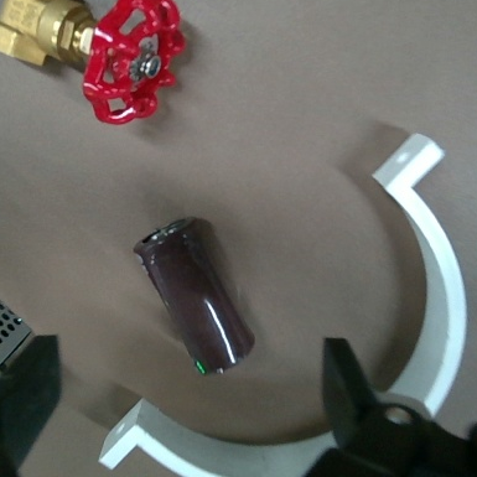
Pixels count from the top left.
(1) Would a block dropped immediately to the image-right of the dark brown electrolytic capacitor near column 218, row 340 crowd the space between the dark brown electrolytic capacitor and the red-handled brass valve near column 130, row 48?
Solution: No.
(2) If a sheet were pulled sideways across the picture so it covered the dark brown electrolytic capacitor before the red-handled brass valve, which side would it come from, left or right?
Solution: Right.
